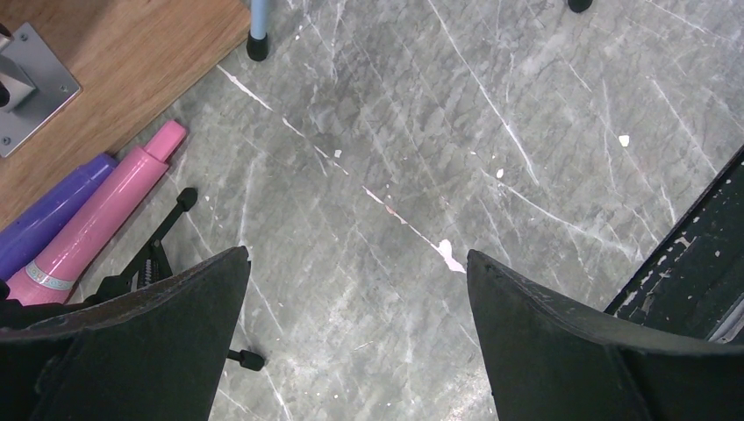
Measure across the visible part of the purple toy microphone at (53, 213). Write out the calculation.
Actual size ≈ 3.2 cm
Edges: (40, 198), (64, 226)
Apparent size = √((64 − 40)² + (226 − 198)²) = 37 px
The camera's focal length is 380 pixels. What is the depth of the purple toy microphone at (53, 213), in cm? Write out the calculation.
Distance from the camera = focal length × actual size ÷ apparent size = 380 × 3.2 ÷ 37 = 32.9 cm
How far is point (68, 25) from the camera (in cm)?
37.3
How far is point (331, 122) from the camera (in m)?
0.346
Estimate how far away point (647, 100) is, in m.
0.318
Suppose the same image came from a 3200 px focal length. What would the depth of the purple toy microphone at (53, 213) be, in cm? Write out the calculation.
Distance from the camera = focal length × actual size ÷ apparent size = 3200 × 3.2 ÷ 37 = 276.8 cm
